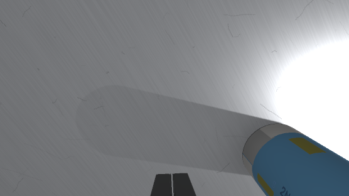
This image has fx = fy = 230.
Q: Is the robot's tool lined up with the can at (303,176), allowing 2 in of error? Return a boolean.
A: False
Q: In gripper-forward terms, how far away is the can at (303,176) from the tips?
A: About 4.0 cm along the axis.
